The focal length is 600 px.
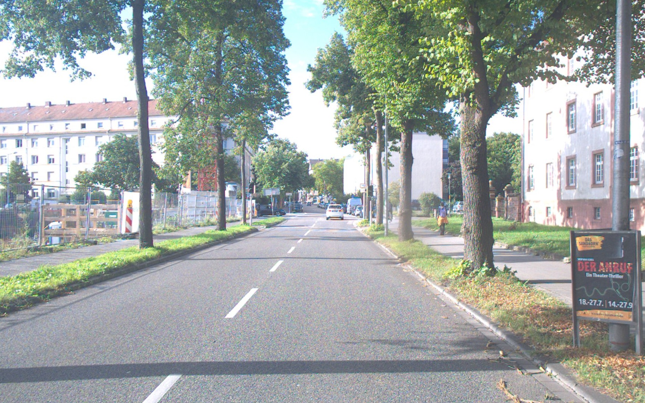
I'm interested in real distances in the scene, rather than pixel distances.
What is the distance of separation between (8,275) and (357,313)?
8206mm

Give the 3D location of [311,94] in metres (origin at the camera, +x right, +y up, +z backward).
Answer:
(-0.70, 6.44, -37.93)

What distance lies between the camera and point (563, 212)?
38413 mm

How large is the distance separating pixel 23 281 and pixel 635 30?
10384mm

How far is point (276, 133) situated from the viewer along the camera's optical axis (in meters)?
36.8

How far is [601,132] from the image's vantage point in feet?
109

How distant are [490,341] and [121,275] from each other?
964cm

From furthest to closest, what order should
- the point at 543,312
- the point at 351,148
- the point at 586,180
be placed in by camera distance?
the point at 351,148 → the point at 586,180 → the point at 543,312

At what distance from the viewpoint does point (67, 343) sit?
277 inches

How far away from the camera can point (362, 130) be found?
47.0 metres

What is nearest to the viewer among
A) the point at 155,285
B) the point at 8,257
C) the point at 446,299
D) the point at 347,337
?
the point at 347,337

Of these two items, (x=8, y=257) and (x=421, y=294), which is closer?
(x=421, y=294)

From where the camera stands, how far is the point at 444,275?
37.9ft

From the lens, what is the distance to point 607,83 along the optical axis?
564 inches

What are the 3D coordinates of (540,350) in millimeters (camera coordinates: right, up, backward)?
(2241, -1456, -6096)

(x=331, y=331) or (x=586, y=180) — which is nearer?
(x=331, y=331)

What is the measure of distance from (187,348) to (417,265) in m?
9.47

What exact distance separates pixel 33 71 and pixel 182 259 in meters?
6.54

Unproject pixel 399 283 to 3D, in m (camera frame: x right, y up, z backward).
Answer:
(1.55, -1.58, -12.02)

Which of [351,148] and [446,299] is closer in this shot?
[446,299]

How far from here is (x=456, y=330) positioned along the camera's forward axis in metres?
7.46

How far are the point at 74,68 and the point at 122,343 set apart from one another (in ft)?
47.8

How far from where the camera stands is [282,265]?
15521mm
